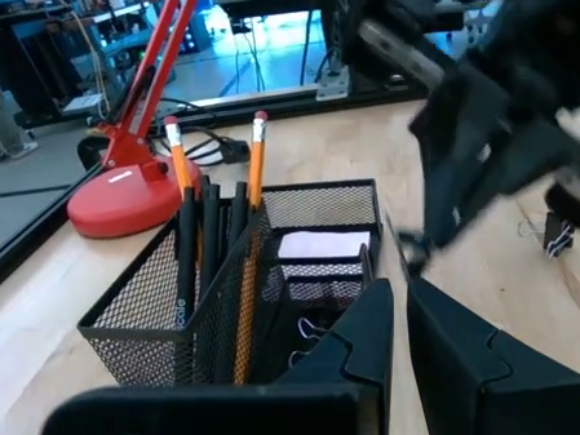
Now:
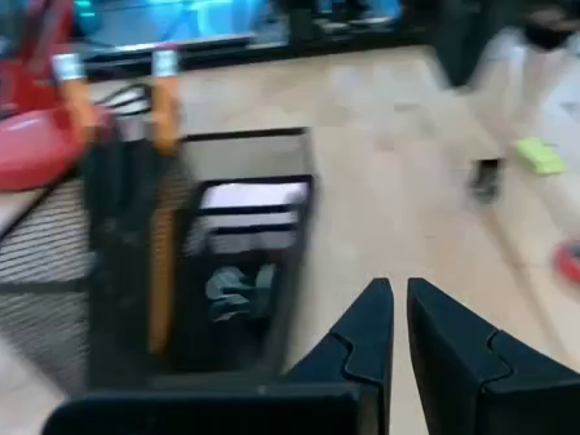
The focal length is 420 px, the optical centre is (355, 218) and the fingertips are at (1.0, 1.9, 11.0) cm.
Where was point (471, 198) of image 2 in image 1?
[542, 250]
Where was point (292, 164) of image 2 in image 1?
[359, 214]
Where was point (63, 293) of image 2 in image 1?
[165, 338]
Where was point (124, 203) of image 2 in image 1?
[217, 255]
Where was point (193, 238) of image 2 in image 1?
[269, 286]
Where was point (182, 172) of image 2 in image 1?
[263, 224]
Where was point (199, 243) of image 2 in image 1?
[275, 291]
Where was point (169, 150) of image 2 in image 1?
[256, 207]
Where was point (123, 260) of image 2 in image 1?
[215, 307]
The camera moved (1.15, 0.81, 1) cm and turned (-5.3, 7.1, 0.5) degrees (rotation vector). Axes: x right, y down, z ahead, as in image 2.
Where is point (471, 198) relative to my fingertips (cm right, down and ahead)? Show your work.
In image 1: (542, 250)
Lens distortion: small, but the parallax is too slight for a reliable depth
Estimated depth ≈ 32.5 cm
Right of the camera = (x - centre x) * depth / focal length = (471 - 355) * 32.5 / 420 = 9.0 cm
Down from the camera = (y - centre y) * depth / focal length = (198 - 218) * 32.5 / 420 = -1.5 cm
From the fingertips = (right, down, depth) - fingertips = (9.0, -1.5, 32.5) - (1.0, 1.9, 11.0) = (8.0, -3.4, 21.5) cm
Is that point where the fingertips would close? no
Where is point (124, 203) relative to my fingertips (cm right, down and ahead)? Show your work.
In image 1: (217, 255)
Lens distortion: small
With the camera's turn undone = (217, 255) rotated by (5.3, -7.1, -0.5) degrees = (157, 218)
Shift in x = 157 - 124 = 33 px
Pixels from centre = 157 - 355 = -198 px
Depth = (focal length * move right - pixels from centre * move ahead) / shift = (420 * 1.15 - (-198) * 1) / 33 = (483 - (-198)) / 33 = 681 / 33 = 20.6 cm
Right of the camera ≈ -11.5 cm
Down from the camera ≈ -0.8 cm
From the fingertips = (right, down, depth) - fingertips = (-11.5, -0.8, 20.6) - (1.0, 1.9, 11.0) = (-12.5, -2.7, 9.6) cm
Is that point where the fingertips would close? no
